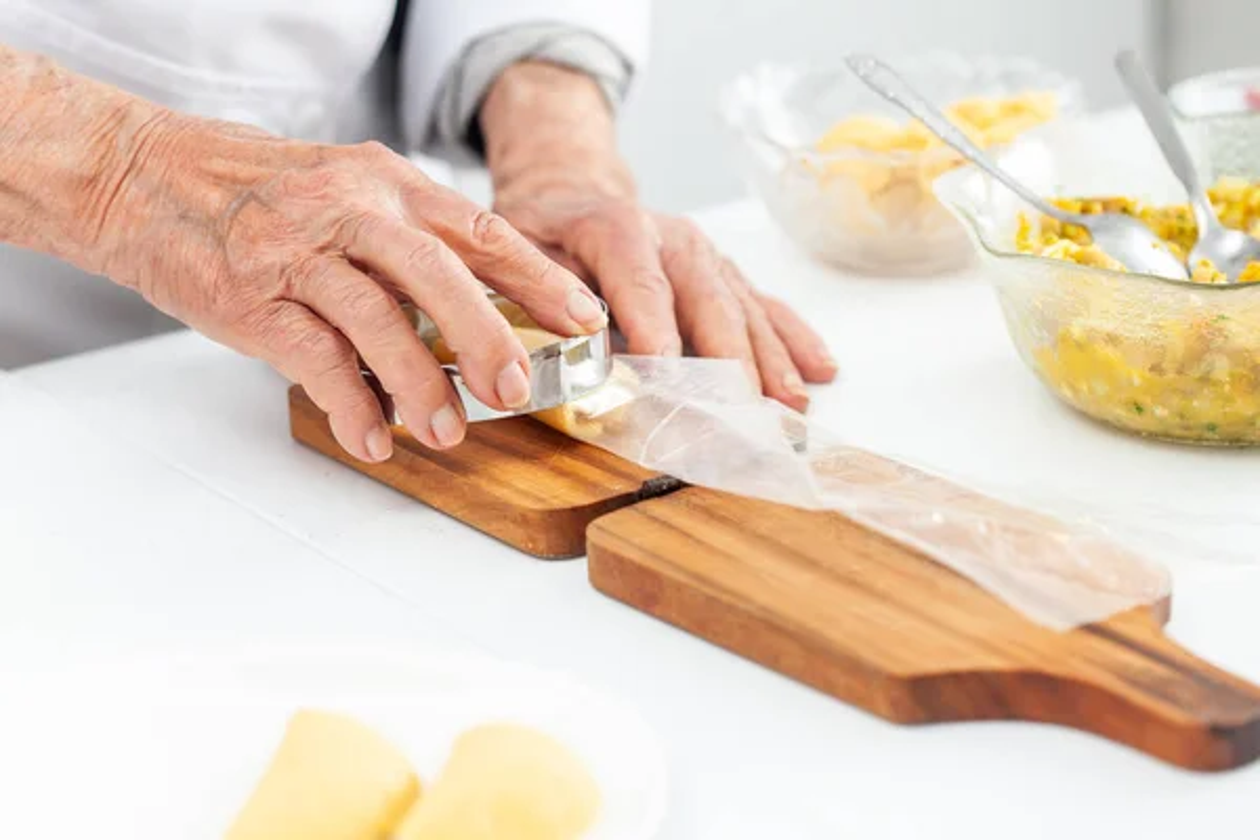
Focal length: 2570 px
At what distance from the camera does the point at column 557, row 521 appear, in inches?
Somewhere near 34.0in.
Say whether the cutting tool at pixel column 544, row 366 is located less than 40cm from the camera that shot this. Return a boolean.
False
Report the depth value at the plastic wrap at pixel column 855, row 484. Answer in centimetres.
Close to 85.2cm.
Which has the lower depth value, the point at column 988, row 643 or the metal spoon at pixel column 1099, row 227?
The point at column 988, row 643 is the nearer one.
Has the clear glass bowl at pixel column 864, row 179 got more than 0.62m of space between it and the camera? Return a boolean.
True
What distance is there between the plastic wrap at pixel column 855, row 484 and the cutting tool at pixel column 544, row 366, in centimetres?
About 12.2cm.
